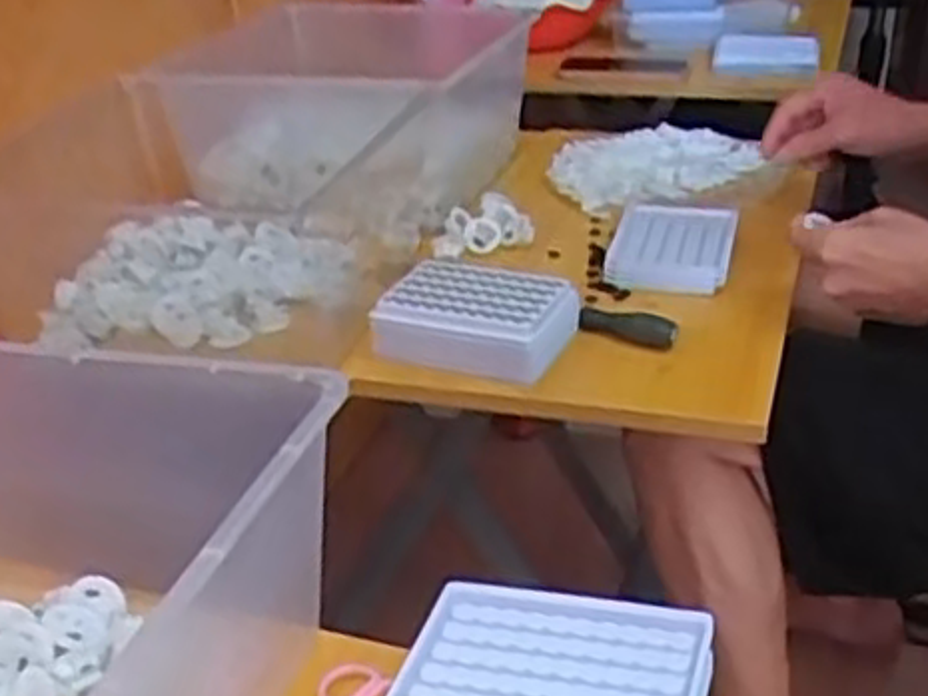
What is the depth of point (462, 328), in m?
0.855
